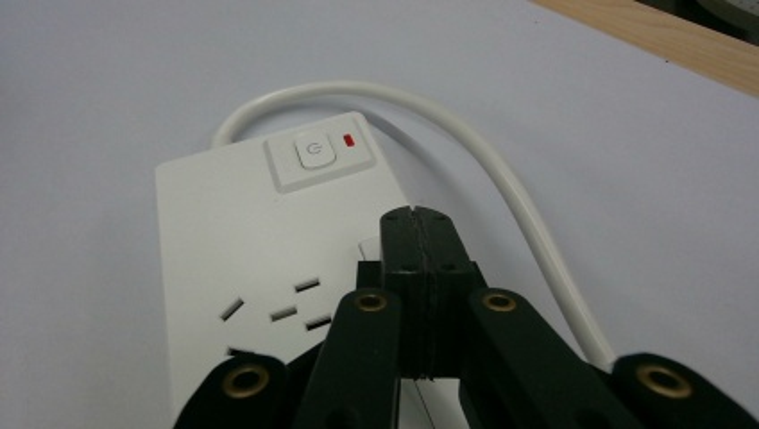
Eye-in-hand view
open gripper how much for the power button?
A. 2.6 centimeters
B. 1.2 centimeters
C. 5.4 centimeters
D. 11.4 centimeters
B
What's the z-distance of the power button from the camera?
A. 7.4 centimeters
B. 29.6 centimeters
C. 14.8 centimeters
C
